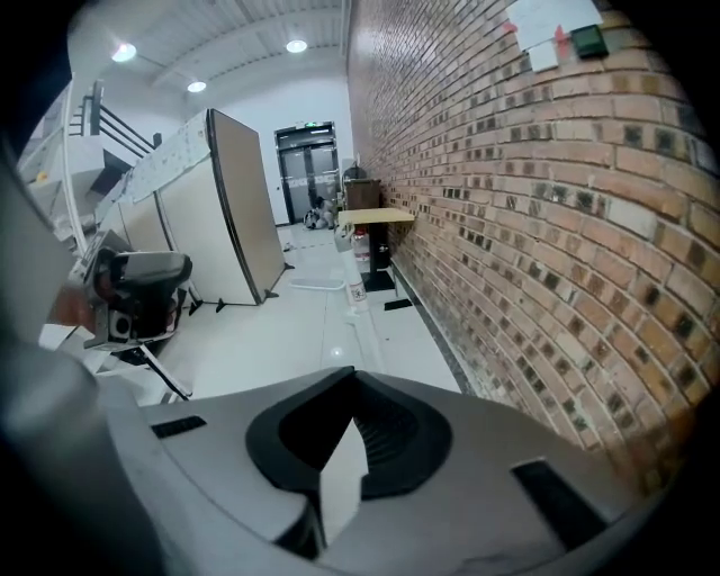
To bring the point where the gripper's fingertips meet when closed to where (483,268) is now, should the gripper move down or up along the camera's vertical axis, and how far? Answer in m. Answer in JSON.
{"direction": "up", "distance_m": 0.129}

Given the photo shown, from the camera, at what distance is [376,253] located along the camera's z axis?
5.813 feet

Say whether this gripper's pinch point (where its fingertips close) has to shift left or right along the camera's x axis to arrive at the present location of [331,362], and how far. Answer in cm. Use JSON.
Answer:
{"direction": "left", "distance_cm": 14.5}

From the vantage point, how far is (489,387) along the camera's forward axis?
0.583 meters

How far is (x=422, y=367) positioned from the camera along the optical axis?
95.7 centimetres

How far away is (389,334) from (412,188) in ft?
3.804

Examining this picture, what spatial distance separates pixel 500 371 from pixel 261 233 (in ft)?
7.221

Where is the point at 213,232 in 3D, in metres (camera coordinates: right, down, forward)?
(-1.239, -0.470, 1.197)

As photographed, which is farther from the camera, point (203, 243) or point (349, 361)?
point (203, 243)

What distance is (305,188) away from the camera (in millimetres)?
5130

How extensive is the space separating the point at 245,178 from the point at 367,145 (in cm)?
228.6

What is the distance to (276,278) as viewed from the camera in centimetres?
201.1

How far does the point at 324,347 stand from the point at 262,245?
4.271ft

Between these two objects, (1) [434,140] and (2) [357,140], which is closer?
(1) [434,140]

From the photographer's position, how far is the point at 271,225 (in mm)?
1948

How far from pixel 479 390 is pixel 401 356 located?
0.510m

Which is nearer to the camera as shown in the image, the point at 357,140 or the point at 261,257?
the point at 261,257

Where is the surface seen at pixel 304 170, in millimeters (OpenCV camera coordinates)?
(-1654, -3786, 4822)

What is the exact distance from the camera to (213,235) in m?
1.213

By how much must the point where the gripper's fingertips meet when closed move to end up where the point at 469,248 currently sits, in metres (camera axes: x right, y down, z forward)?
(0.550, -0.233, 0.599)

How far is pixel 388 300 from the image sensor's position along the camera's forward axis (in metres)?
1.543

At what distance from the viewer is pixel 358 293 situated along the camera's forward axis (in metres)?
0.260

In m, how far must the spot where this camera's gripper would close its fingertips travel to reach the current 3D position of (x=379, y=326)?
1.226

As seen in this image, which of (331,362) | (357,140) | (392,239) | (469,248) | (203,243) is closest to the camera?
(469,248)

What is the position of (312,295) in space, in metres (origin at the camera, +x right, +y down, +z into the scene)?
(-0.441, 0.097, 1.722)

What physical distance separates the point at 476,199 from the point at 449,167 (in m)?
0.277

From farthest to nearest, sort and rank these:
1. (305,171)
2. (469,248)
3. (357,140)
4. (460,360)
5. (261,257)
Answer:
(305,171)
(357,140)
(261,257)
(460,360)
(469,248)
